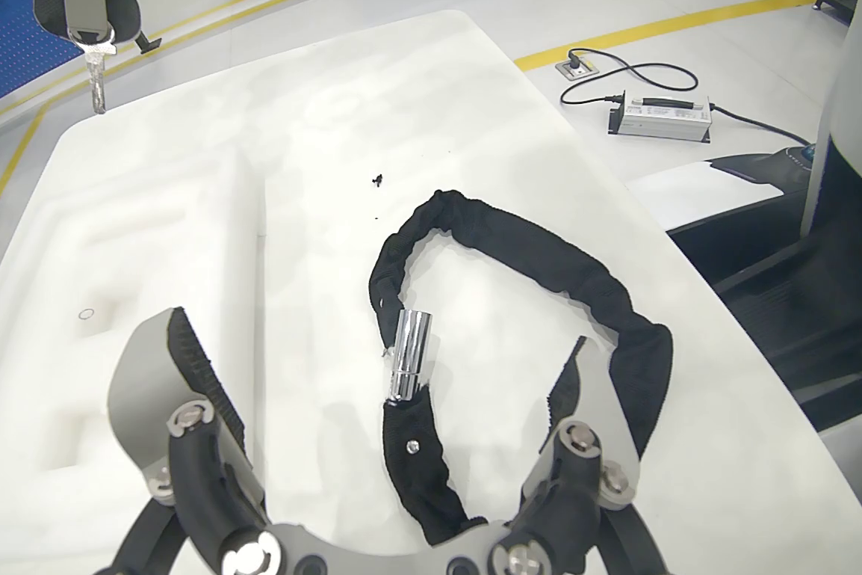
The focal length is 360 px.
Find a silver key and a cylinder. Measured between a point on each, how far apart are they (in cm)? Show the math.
Silver key: at (93, 53), depth ≈ 20.0 cm
Cylinder: at (412, 333), depth ≈ 19.4 cm
Difference in the image plane ≈ 25.6 cm
Depth difference = 20.0 - 19.4 = 0.6 cm
Straight-line distance = √(difference in the image plane² + depth difference²) = √(25.6² + 0.6²) = 25.6 cm
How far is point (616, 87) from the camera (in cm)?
121.7
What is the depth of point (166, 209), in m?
0.294
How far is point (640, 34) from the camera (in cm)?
135.4
